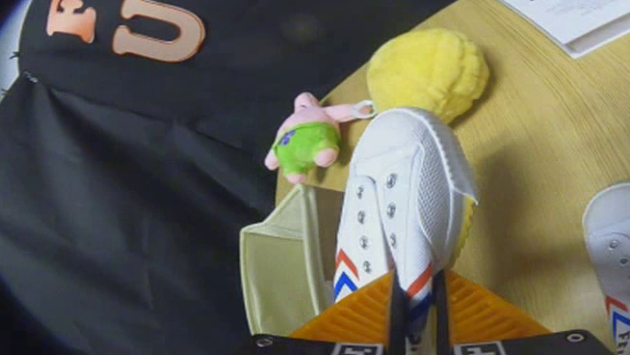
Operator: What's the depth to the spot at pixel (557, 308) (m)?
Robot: The depth is 0.181 metres.
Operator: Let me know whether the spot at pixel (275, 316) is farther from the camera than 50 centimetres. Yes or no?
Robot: no
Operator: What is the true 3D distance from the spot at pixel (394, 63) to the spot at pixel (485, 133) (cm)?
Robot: That's roughly 13.8 centimetres.
